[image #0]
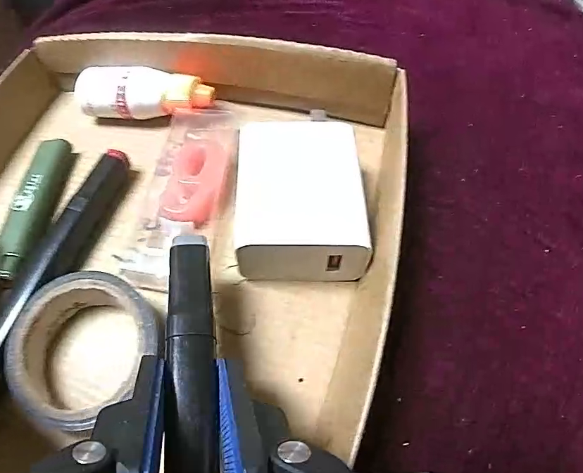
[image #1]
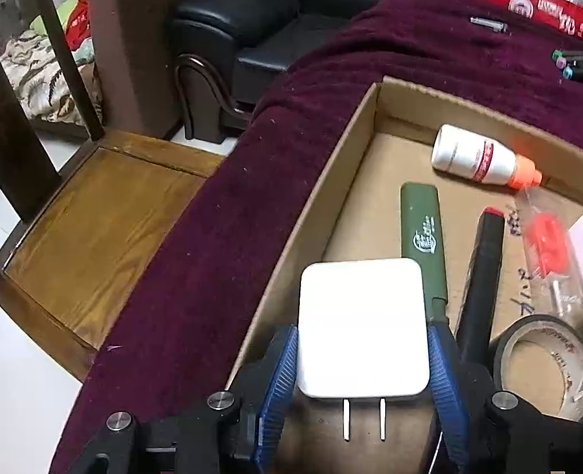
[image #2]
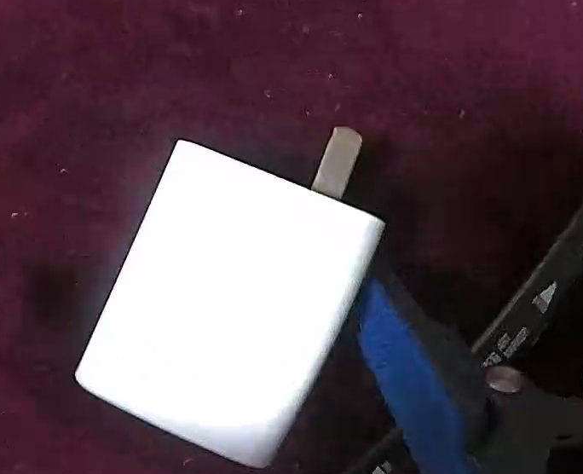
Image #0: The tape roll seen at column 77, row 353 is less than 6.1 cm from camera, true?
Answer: No
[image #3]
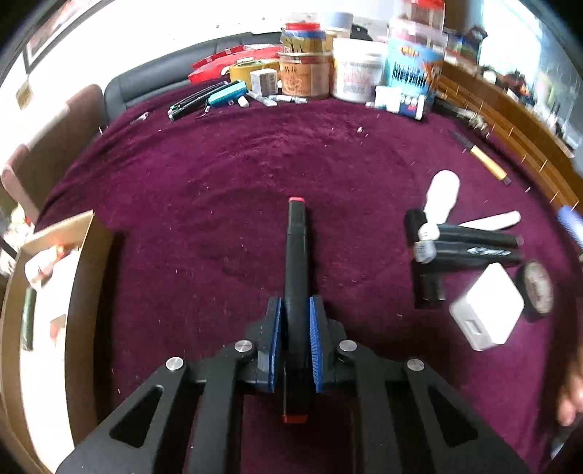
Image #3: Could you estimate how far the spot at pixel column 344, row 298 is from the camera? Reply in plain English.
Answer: The camera is 13.5 cm from the spot at pixel column 344, row 298.
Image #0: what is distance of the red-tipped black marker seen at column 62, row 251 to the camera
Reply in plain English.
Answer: About 15.5 cm from the camera.
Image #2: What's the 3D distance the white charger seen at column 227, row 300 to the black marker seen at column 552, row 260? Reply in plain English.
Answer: I'd say 7.7 cm.
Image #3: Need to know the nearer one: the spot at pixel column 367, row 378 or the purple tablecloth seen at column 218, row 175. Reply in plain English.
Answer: Going with the spot at pixel column 367, row 378.
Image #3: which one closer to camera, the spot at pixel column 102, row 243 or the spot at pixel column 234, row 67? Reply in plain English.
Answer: Going with the spot at pixel column 102, row 243.
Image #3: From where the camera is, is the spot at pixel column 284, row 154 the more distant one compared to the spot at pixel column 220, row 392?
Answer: Yes
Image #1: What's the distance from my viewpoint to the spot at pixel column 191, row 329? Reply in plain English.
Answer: Approximately 14.6 cm.
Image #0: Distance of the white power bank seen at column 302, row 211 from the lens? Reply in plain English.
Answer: 14.7 cm, roughly.
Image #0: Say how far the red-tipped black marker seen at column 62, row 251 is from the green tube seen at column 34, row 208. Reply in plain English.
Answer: Straight line: 3.2 cm.
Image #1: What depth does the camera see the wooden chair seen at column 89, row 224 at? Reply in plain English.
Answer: I'd estimate 52.7 cm.
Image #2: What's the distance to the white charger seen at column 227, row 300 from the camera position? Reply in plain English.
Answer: Close to 9.8 cm.
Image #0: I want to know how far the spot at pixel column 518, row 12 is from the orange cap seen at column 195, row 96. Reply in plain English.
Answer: They're about 25.8 cm apart.
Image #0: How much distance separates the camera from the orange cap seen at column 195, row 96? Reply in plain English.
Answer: Close to 19.4 cm.
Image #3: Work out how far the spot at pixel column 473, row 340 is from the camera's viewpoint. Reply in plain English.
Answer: The spot at pixel column 473, row 340 sits about 10.4 cm away.
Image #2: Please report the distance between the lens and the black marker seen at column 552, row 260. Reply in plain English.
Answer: It's 11.5 cm away.
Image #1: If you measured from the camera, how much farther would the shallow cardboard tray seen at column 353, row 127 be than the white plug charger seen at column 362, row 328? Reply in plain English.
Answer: I'd say 5.5 cm.
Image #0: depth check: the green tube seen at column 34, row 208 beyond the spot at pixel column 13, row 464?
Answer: Yes
